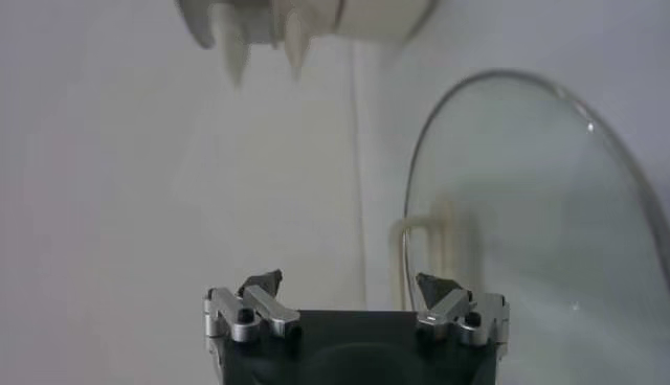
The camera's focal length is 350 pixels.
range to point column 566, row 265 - 19.6 cm
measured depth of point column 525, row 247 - 22.8 cm
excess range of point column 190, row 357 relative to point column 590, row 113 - 43.7 cm
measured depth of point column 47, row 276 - 58.7 cm
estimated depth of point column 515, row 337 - 24.1 cm
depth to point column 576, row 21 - 18.1 cm
